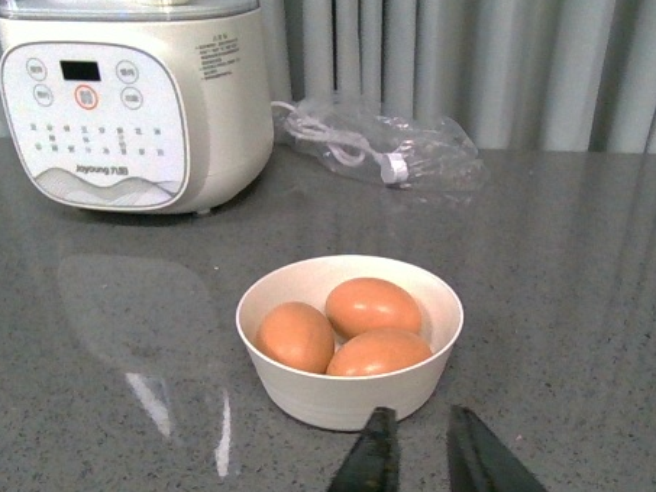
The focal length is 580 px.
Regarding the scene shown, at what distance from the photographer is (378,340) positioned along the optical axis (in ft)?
0.913

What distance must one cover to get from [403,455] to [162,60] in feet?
1.081

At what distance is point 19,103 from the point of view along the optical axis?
1.539 ft

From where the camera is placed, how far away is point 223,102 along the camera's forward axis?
48.4cm

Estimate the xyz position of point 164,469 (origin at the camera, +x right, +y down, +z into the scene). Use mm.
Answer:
(-76, 104, 265)

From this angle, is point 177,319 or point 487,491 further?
point 177,319

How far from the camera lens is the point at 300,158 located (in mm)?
686

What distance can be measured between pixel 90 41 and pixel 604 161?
0.541m

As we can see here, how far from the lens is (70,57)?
44.5 cm

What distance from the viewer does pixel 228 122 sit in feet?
1.613

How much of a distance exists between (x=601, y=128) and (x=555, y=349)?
0.482 meters

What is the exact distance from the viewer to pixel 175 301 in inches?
15.82

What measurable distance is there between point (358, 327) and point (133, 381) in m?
0.130

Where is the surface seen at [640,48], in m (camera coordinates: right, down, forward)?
(0.357, -0.225, 0.652)

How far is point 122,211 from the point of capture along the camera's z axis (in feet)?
1.627

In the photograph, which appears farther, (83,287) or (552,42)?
(552,42)

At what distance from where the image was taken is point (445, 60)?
68.4 centimetres

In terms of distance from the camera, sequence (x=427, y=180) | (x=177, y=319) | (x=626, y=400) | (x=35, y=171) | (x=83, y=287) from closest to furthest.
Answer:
(x=626, y=400) → (x=177, y=319) → (x=83, y=287) → (x=35, y=171) → (x=427, y=180)

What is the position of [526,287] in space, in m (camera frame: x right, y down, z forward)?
(0.143, 0.030, 0.407)

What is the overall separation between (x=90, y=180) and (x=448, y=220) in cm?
30.5

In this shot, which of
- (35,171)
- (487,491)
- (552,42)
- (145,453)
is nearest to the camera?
(487,491)

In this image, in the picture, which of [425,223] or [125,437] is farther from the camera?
[425,223]

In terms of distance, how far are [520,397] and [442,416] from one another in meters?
0.047
